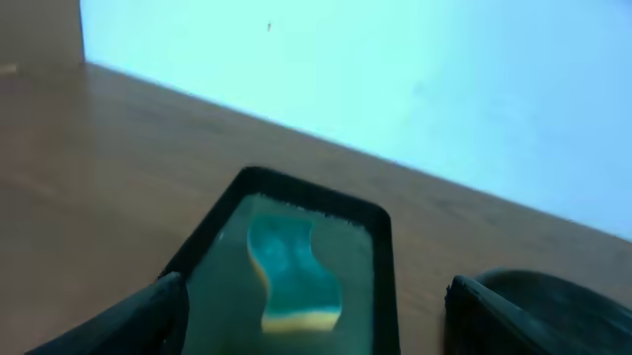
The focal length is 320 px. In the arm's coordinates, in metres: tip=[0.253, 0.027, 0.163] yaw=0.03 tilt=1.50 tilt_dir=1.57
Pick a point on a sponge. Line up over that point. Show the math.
Sponge: at (303, 306)
Where the gripper would land: below the picture
Error right in the picture ≈ 0.030 m
Error up in the picture ≈ 0.104 m
Picture right, in the arm's axes = (cos(yaw), sin(yaw)) = (cos(0.03), sin(0.03)) = (1.000, 0.030)
Picture up, in the arm's axes = (-sin(yaw), cos(yaw)) = (-0.030, 1.000)
Move = error right × picture right + error up × picture up = 0.030 × (1.000, 0.030) + 0.104 × (-0.030, 1.000) = (0.027, 0.105) m
Goal = tip + move = (0.253, 0.027) + (0.027, 0.105) = (0.280, 0.132) m
Distance to move = √(0.027² + 0.105²) = 0.108 m
Lined up already (within 0.02 m)? 0.108 ≥ 0.02, so no
